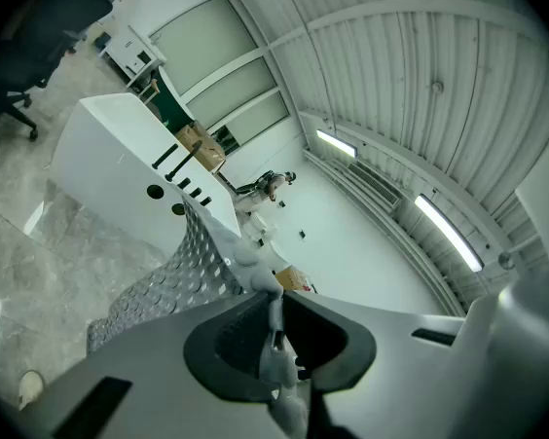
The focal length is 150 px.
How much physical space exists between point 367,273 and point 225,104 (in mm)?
4683

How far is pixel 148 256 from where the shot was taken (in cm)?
89.4

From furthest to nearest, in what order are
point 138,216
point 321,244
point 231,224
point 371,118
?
point 321,244, point 371,118, point 231,224, point 138,216

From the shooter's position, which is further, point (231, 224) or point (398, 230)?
point (398, 230)

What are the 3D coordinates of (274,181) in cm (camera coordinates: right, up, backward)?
(-1.0, 73.5, -279.1)

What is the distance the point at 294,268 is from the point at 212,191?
166.4 centimetres

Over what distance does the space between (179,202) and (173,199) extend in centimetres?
4.7

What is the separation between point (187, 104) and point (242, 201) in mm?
2547

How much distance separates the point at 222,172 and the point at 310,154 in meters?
2.515

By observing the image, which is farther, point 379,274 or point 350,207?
point 350,207

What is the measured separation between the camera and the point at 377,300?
2114 millimetres

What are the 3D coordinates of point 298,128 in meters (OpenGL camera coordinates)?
(0.670, 2.563, -3.760)

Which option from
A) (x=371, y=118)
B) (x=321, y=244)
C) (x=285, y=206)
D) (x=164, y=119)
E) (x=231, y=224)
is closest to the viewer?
(x=231, y=224)

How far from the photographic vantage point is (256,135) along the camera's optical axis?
3.570 m

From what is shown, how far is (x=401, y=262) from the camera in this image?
2.205 meters

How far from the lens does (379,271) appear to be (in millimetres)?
2330

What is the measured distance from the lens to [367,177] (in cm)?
246.1

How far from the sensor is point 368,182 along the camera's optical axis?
2449 millimetres

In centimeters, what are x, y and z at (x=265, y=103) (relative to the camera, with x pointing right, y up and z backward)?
(-22.9, 286.0, -308.9)

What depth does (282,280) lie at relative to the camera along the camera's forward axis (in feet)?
7.076

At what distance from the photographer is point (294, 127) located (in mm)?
3685

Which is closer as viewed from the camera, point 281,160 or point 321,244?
point 321,244

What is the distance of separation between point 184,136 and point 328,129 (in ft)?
9.479
